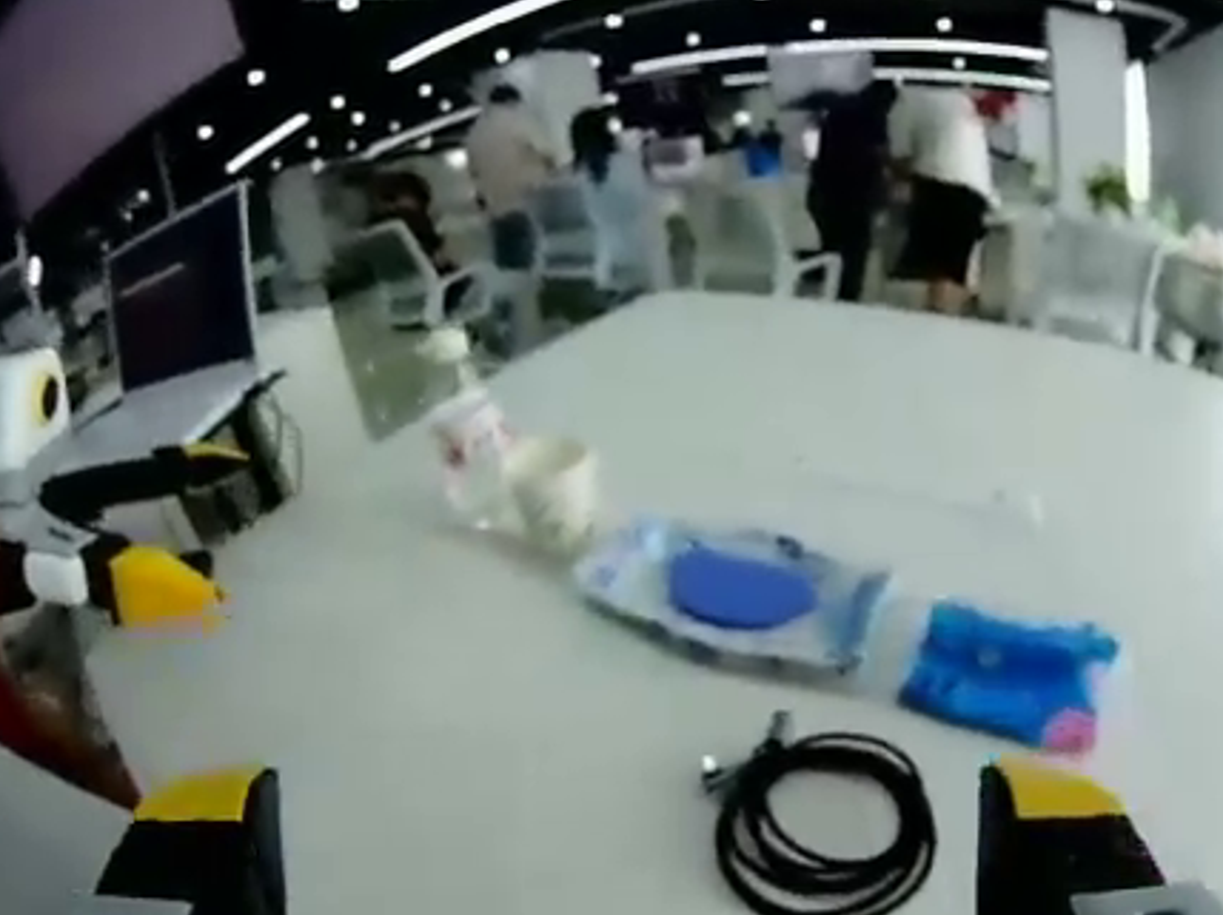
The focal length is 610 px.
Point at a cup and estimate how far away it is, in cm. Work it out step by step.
Pixel: (551, 474)
Edges: (551, 440), (551, 551)
Apparent size = 551 - 440 = 111 px
Actual size ≈ 9.0 cm
Depth = focal length × actual size / apparent size = 610 × 9.0 / 111 = 49.5 cm
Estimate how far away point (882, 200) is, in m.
2.181
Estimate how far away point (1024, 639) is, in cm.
29.3
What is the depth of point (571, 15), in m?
3.821
